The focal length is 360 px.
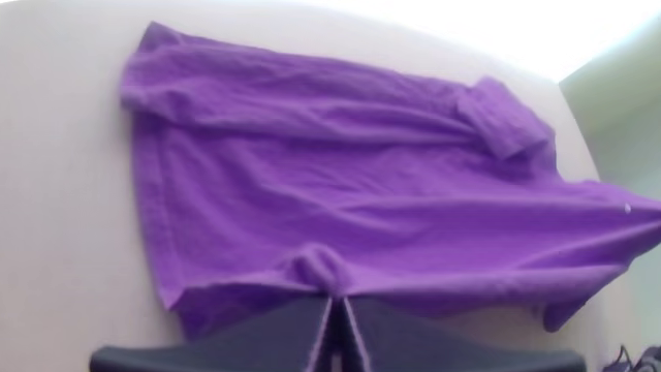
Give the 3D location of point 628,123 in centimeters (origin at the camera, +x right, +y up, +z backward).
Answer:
(163.7, 37.6, -143.6)

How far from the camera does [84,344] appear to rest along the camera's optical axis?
19.7 cm

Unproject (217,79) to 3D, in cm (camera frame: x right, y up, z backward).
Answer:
(-11.0, 10.5, -32.5)

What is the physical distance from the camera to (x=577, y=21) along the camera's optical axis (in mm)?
715

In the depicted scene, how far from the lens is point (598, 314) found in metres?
0.477

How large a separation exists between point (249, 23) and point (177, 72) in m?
0.128

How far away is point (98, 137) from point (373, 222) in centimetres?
26.2

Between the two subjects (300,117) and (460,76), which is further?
(460,76)

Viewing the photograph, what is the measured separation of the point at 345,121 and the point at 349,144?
0.026 meters

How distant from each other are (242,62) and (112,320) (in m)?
0.265

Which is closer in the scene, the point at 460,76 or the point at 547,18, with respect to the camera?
the point at 460,76

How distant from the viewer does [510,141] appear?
0.442m

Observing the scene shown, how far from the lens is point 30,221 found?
0.691 ft

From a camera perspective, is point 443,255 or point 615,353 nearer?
point 443,255

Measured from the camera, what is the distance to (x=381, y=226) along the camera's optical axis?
32.6 centimetres

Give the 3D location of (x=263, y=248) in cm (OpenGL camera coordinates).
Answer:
(-5.2, -4.9, -27.3)

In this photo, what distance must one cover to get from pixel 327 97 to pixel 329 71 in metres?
0.036

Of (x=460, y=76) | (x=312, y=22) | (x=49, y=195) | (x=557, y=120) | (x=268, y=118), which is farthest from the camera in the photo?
(x=557, y=120)

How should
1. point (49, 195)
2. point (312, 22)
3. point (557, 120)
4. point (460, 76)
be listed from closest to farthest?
point (49, 195)
point (312, 22)
point (460, 76)
point (557, 120)

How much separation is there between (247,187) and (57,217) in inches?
6.55

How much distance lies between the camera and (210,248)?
0.258 m

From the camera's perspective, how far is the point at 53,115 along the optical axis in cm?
25.0

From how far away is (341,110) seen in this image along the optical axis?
14.57 inches
